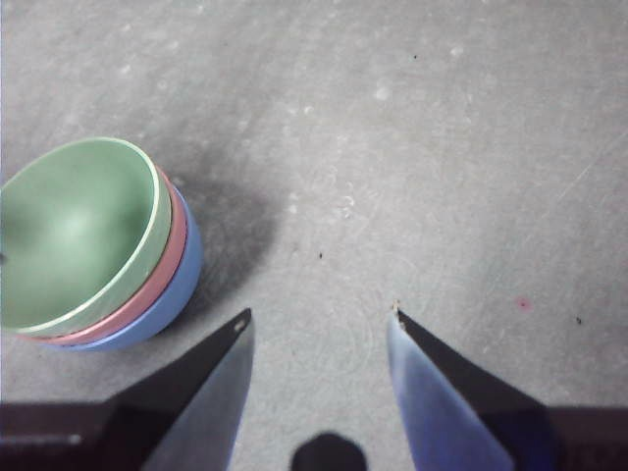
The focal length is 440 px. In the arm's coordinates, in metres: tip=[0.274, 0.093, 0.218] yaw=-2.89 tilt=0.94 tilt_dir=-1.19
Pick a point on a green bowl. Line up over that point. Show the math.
Green bowl: at (74, 231)
Spot straight below the gripper: (366, 427)
Error right in the image: about -0.237 m
Error up in the image: about 0.149 m
Image right, in the arm's axes = (cos(yaw), sin(yaw)) = (cos(-2.89), sin(-2.89)) = (-0.969, -0.249)
Image up, in the arm's axes = (-sin(yaw), cos(yaw)) = (0.249, -0.969)
Move = error right * image right + error up * image up = -0.237 * (-0.969, -0.249) + 0.149 * (0.249, -0.969) = (0.267, -0.085) m
New position = tip + move = (0.274, 0.093) + (0.267, -0.085) = (0.541, 0.008) m
Length of the move = sqrt(0.267^2 + (-0.085)^2) = 0.280 m
Already lined up (within 0.02 m)? 0.280 >= 0.02, so no
